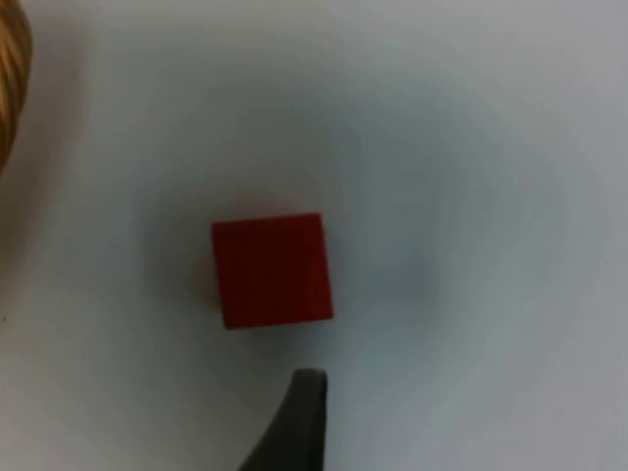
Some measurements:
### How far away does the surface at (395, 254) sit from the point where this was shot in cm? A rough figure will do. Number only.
30

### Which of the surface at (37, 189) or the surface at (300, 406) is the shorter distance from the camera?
surface at (300, 406)

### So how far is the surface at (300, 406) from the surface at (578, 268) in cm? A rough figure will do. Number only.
25

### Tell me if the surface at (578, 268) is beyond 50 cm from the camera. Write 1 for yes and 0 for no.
0

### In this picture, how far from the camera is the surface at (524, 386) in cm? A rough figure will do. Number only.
30

